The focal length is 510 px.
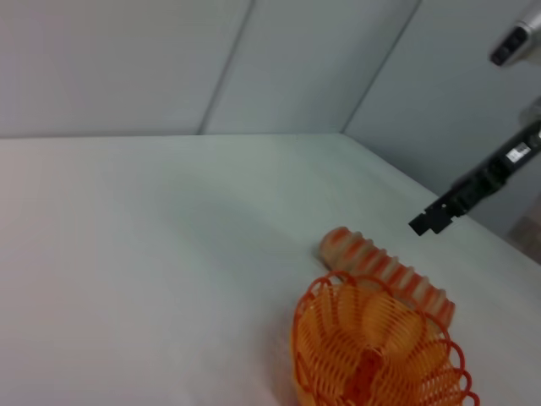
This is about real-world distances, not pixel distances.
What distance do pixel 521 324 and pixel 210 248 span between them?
38.3 centimetres

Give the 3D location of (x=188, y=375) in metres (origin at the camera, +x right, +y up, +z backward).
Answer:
(-0.047, -0.106, -0.323)

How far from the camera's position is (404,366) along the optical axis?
402mm

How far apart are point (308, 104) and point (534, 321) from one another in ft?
1.404

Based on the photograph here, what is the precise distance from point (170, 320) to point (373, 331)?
0.540ft

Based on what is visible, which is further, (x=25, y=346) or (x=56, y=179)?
(x=56, y=179)

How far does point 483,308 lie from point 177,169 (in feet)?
1.230

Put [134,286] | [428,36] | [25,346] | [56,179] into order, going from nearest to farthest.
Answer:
1. [25,346]
2. [134,286]
3. [56,179]
4. [428,36]

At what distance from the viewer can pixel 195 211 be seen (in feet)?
1.612

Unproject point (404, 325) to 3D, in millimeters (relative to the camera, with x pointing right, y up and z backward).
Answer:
(114, -97, -422)

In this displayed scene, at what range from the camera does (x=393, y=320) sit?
0.421m

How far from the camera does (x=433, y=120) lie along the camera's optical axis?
879 millimetres

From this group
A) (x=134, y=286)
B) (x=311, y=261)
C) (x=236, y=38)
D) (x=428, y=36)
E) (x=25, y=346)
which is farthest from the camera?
(x=428, y=36)

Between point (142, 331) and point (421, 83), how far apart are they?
2.292 feet

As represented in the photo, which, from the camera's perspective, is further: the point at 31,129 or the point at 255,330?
the point at 31,129

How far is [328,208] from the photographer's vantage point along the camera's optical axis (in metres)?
0.638

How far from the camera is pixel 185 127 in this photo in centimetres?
62.4

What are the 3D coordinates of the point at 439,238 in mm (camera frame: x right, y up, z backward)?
(242, -46, -715)

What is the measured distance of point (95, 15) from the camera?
17.78 inches

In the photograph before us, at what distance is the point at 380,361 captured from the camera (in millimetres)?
393

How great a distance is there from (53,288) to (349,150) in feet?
2.096

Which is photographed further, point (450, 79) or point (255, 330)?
point (450, 79)

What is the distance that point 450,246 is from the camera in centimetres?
70.8
